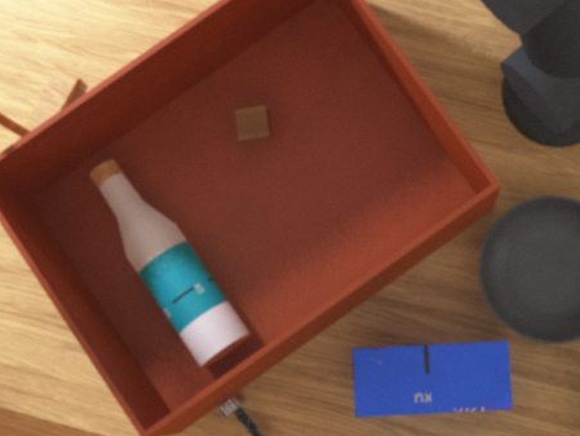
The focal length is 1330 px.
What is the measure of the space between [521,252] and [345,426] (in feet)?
0.834

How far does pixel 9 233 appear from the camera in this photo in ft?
4.137

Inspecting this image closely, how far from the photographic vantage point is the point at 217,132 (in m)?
1.423

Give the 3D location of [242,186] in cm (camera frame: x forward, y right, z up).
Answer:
(141.2, -5.0, 3.3)

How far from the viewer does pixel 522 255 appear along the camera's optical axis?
4.494 ft

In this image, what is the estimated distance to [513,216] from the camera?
53.47 inches

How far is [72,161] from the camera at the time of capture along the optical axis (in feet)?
4.615

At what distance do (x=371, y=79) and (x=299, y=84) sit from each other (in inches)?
3.05

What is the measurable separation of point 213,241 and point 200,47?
0.209 m

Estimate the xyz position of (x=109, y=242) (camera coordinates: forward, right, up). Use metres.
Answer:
(1.421, -0.191, -0.026)

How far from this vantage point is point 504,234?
4.474 feet

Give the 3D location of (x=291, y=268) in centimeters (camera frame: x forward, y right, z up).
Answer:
(139.6, 0.1, -5.3)

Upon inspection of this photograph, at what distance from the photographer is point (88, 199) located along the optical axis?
1429mm

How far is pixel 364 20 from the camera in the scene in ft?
4.243

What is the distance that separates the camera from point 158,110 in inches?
56.35
